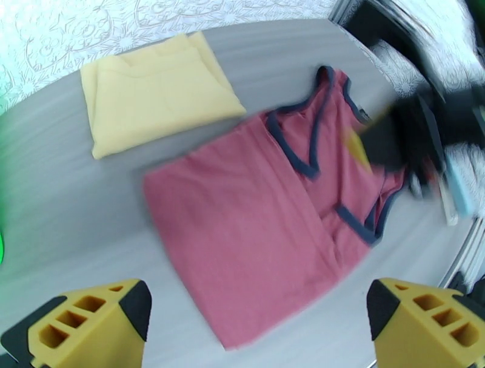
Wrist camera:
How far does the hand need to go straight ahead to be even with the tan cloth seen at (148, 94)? 318 mm
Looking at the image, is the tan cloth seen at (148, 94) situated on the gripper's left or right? left
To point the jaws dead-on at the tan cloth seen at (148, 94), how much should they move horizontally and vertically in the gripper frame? left 158 mm and up 39 mm
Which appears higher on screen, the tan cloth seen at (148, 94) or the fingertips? the tan cloth seen at (148, 94)
